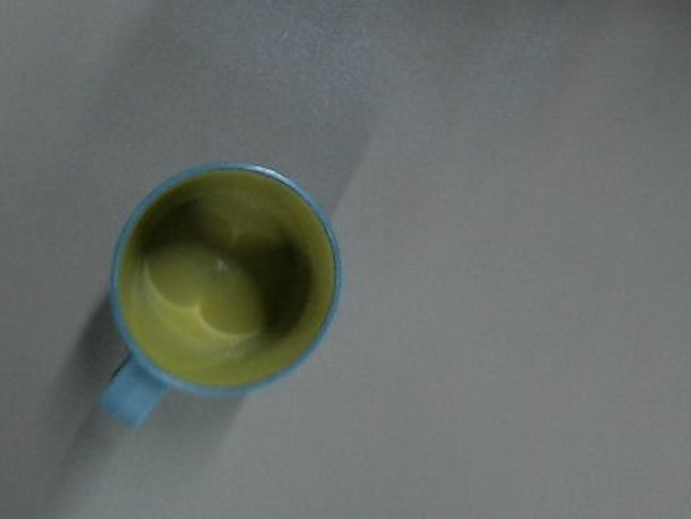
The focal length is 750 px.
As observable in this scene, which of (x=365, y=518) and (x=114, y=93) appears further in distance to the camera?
(x=365, y=518)

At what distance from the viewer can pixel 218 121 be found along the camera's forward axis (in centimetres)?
34.7

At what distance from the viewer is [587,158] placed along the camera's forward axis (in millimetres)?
383

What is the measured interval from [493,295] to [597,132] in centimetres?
9.8

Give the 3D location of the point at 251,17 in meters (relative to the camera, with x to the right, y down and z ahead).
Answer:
(-0.045, -0.115, 0.350)

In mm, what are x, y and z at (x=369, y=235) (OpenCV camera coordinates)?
(11, -12, 361)

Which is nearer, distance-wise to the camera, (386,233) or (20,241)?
(20,241)

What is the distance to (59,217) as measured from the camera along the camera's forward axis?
33.2 centimetres

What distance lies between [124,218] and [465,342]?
17.3cm

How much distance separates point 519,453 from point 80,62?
0.278 m

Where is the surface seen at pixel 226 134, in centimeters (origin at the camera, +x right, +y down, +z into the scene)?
(-5.6, -5.9, 34.7)

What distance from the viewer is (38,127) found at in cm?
33.0

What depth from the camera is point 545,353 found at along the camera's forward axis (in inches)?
14.90

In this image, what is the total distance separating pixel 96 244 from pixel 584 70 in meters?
0.253

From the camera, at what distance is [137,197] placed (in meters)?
0.339

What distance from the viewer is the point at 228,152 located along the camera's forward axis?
34.7 cm

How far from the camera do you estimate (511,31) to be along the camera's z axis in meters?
0.376

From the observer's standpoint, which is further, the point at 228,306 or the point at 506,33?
the point at 506,33

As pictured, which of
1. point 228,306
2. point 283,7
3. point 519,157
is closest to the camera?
point 228,306

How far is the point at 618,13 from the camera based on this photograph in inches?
15.27

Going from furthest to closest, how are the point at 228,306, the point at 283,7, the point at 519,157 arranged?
the point at 519,157 → the point at 283,7 → the point at 228,306

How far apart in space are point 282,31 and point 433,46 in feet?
0.244

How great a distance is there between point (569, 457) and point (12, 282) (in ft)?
0.910
